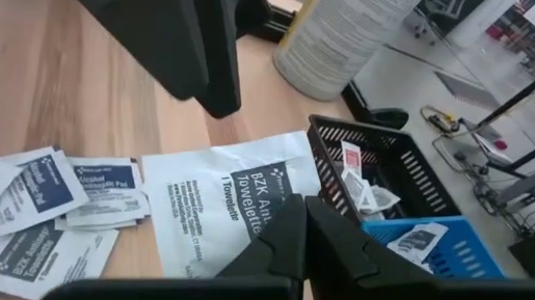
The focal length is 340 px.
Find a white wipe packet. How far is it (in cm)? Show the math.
Location: (219, 189)
Edge pixels: (152, 220), (316, 194)
Apparent span = sqrt((316 - 152)^2 + (220 - 194)^2) = 166 px
Real span ≈ 5.3 cm
Depth = focal length * real span / apparent span = 340 * 5.3 / 166 = 10.9 cm
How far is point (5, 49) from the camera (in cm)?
25.0
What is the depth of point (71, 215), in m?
0.198
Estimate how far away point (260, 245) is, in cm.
7.1
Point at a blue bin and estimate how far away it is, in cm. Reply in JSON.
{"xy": [459, 258], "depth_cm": 31.6}
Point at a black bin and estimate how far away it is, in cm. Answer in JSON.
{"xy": [397, 169], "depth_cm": 38.9}
